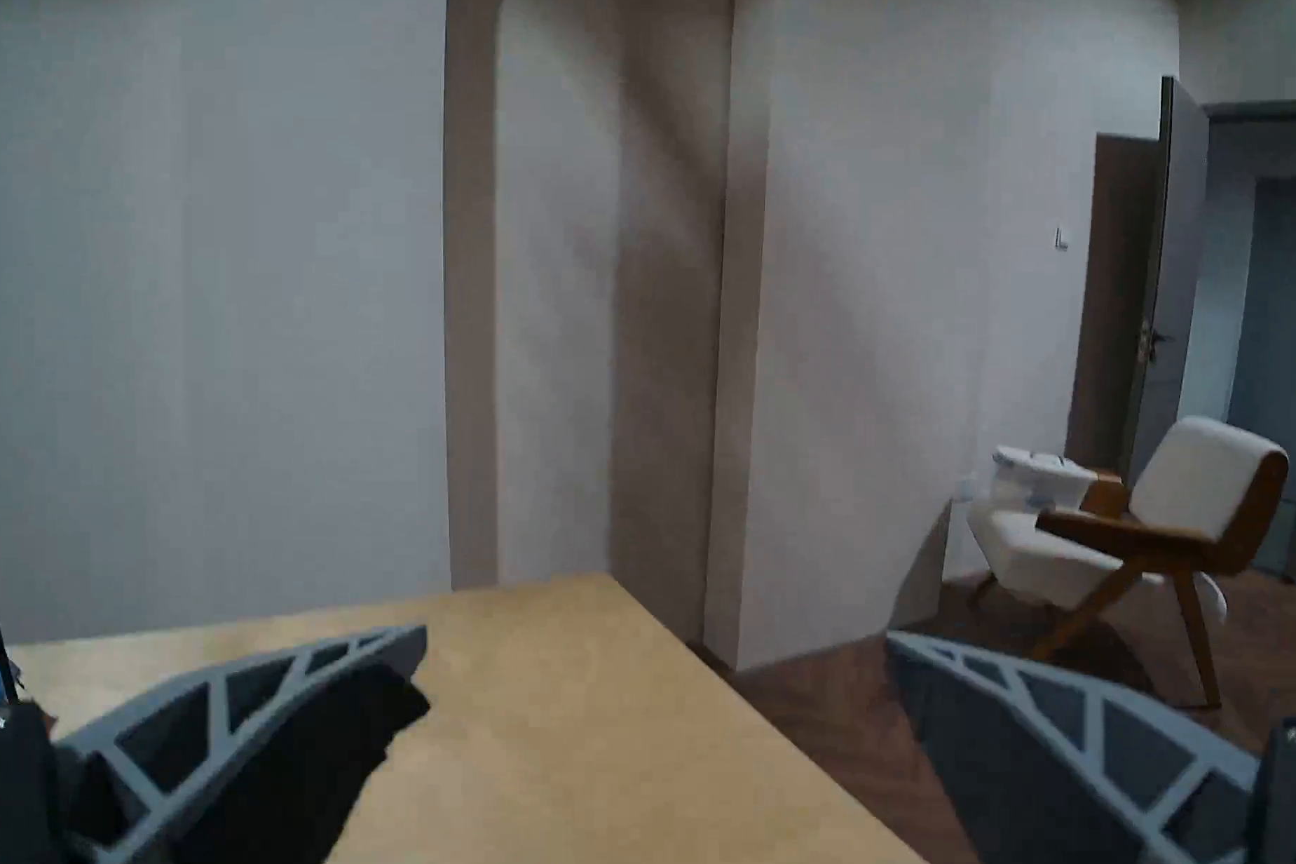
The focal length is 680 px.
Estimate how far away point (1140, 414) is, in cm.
266.0
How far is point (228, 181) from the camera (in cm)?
113.9
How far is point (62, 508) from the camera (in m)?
1.252
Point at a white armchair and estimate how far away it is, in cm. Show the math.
Pixel: (1196, 516)
Opposite edges: (983, 499), (1238, 572)
Span in pixels = √((1238 - 983)² + (572 - 499)²) = 265 px
Actual span ≈ 75.3 cm
Depth = focal length × actual span / span in pixels = 680 × 75.3 / 265 = 193.2 cm
